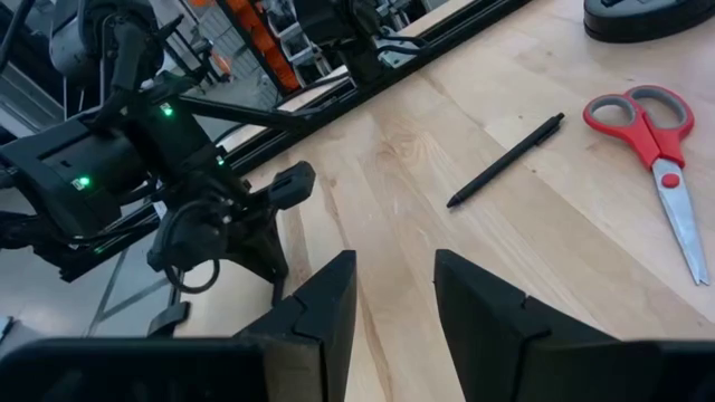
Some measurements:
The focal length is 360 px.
Does the left half of the photo contain less or more of the red-handled scissors than the right half? less
Which side border of the image, right or left, has less space between it and the red-handled scissors? right
